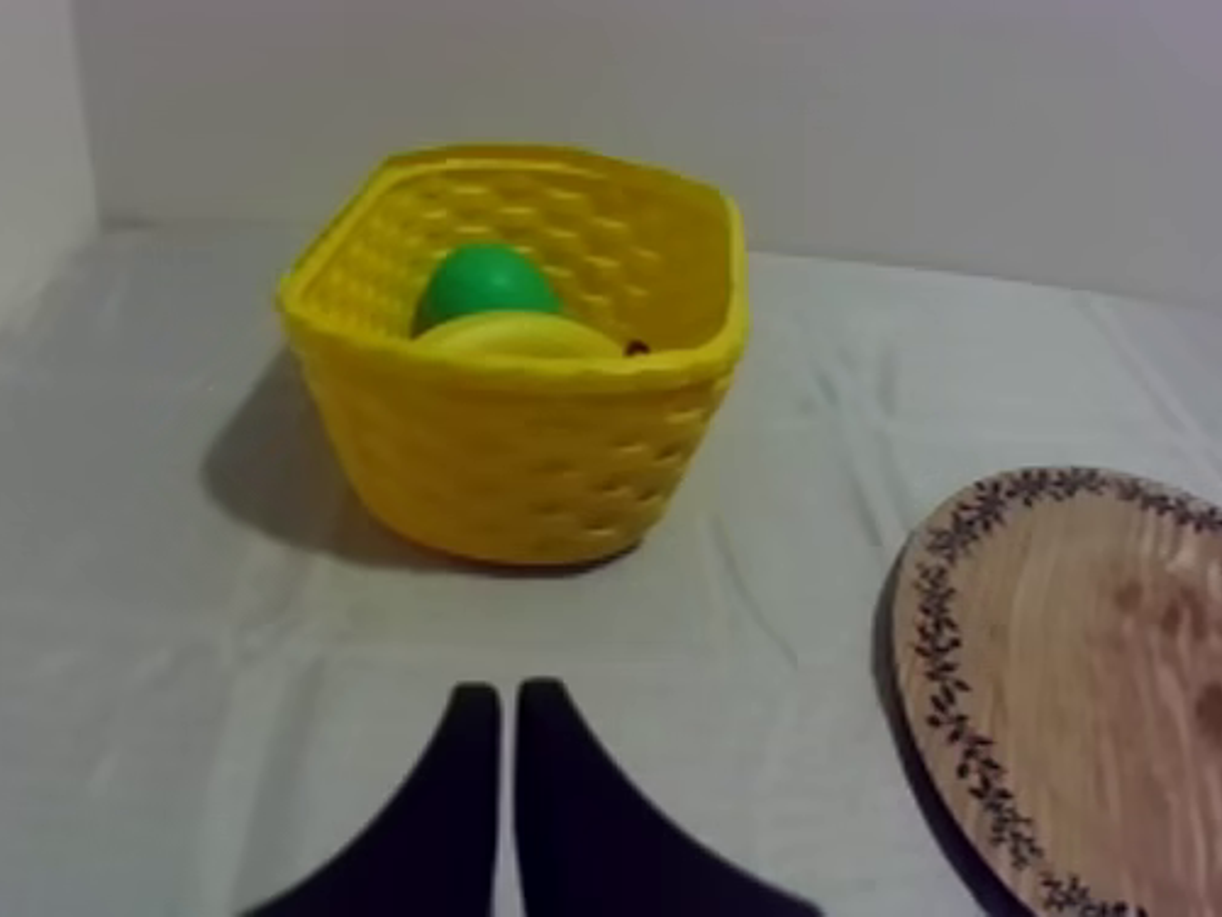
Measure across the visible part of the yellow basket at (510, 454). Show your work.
True span ≈ 16.2 cm
Opposite edges: (298, 354), (737, 354)
Apparent span = 737 − 298 = 439 px
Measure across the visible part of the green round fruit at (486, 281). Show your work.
True span ≈ 6.1 cm
Opposite edges: (425, 291), (540, 274)
Apparent span = √((540 − 425)² + (291 − 274)²) = 116 px
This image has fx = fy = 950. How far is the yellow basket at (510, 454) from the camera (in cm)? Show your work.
Depth = focal length × true span ÷ apparent span = 950 × 16.2 ÷ 439 = 35.1 cm
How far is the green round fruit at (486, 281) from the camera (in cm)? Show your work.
Depth = focal length × true span ÷ apparent span = 950 × 6.1 ÷ 116 = 50.0 cm
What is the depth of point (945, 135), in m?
0.59
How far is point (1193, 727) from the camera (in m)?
0.30
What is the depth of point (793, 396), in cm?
50.3
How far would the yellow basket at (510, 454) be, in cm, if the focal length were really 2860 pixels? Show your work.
Depth = focal length × true span ÷ apparent span = 2860 × 16.2 ÷ 439 = 105.5 cm
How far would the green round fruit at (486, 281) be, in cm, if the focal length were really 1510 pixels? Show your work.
Depth = focal length × true span ÷ apparent span = 1510 × 6.1 ÷ 116 = 79.4 cm
